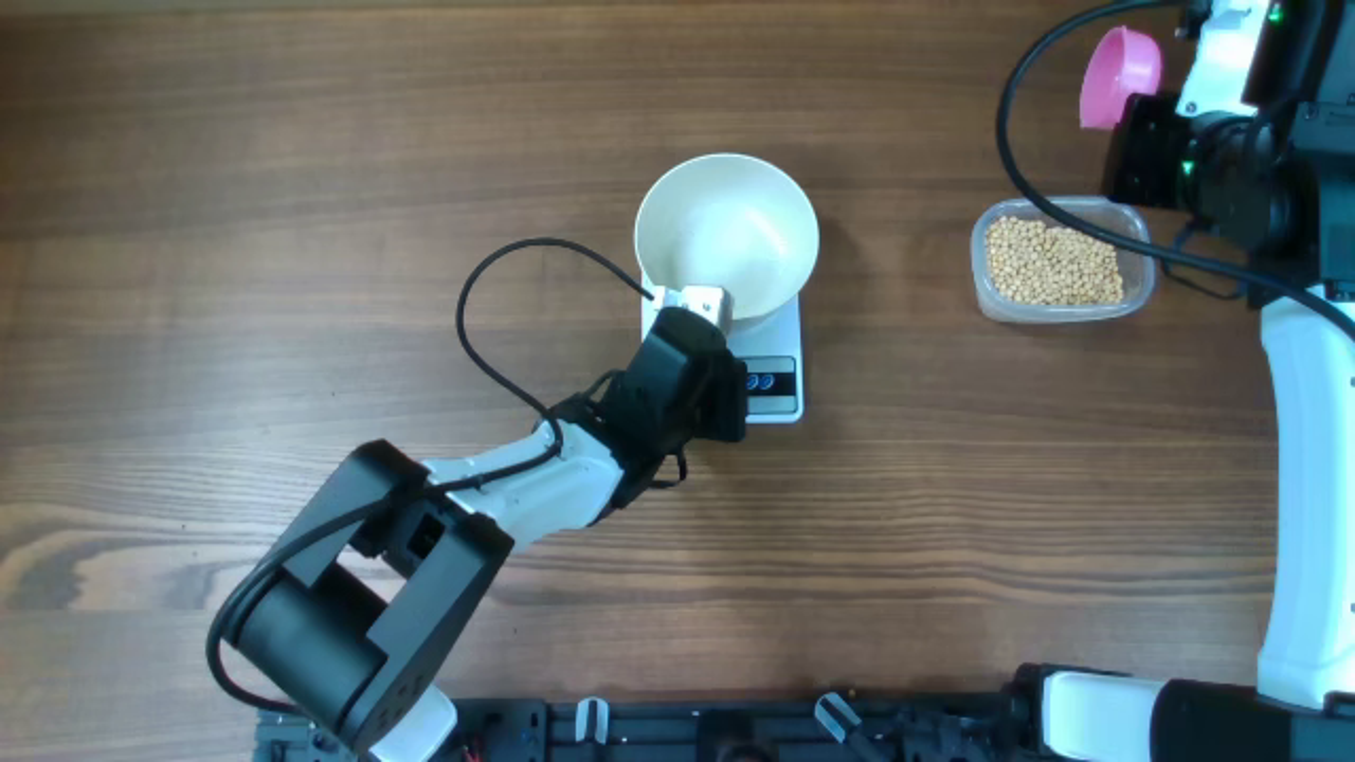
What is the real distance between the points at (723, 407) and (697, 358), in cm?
12.4
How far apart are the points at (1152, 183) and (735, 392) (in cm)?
34.8
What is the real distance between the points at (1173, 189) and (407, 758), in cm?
59.7
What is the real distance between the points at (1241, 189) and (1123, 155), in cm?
14.7
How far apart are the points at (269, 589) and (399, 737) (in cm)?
19.1
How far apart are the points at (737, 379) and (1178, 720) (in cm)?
41.9
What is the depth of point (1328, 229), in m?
0.41
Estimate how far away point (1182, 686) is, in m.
0.46
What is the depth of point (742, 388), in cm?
79.9
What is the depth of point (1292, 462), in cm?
42.9
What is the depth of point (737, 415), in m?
0.81
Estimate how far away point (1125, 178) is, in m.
0.59
